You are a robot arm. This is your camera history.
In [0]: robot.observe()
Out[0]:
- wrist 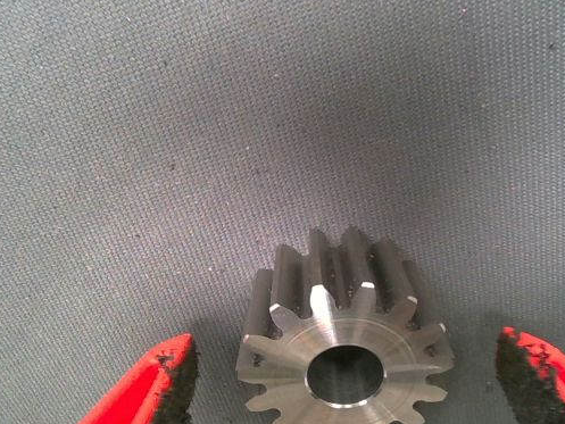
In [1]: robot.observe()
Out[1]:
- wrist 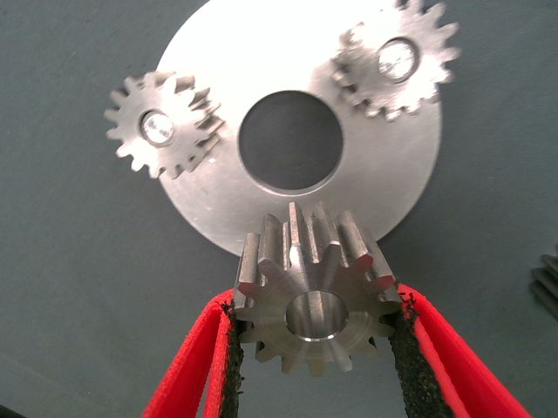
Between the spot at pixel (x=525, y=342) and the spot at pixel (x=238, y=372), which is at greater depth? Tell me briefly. My answer is the spot at pixel (x=525, y=342).
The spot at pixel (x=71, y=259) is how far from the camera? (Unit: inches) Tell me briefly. Roughly 7.8 in.
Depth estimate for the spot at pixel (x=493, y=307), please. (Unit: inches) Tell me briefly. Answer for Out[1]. The camera is 8.0 in from the spot at pixel (x=493, y=307).
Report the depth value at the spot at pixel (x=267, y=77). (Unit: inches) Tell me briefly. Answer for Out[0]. I'd say 3.3 in.
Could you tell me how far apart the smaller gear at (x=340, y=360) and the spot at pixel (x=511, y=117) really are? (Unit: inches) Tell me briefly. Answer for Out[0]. approx 2.4 in
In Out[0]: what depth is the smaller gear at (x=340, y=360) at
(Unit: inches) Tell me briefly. 3.7 in from the camera.
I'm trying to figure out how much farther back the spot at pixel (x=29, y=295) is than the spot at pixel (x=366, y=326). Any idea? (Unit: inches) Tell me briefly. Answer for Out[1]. by 5.0 in
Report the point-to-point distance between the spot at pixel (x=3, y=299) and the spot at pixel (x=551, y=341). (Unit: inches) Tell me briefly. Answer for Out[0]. ~5.3 in
